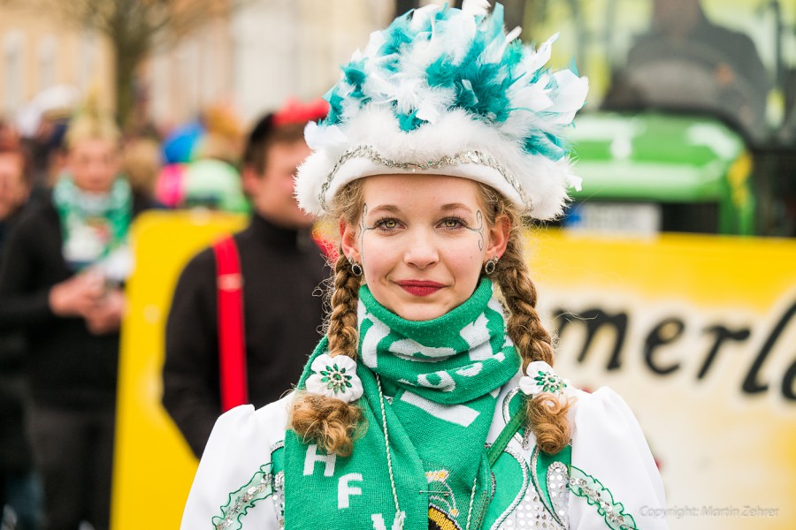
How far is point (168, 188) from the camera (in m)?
12.744
